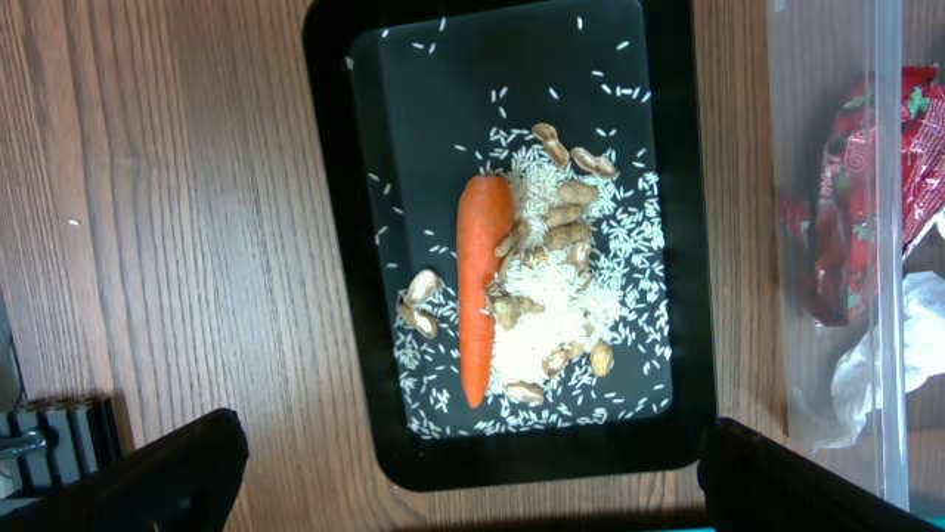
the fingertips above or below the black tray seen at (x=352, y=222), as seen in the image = Below
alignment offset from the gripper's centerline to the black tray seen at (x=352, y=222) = Left: 2.8 inches, down: 1.1 inches
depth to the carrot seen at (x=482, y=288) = 10.4 inches
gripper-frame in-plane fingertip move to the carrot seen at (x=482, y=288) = Right: 0.2 inches, down: 2.1 inches
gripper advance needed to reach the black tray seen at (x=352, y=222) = 7.7 inches
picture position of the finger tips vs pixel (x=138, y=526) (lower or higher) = Higher
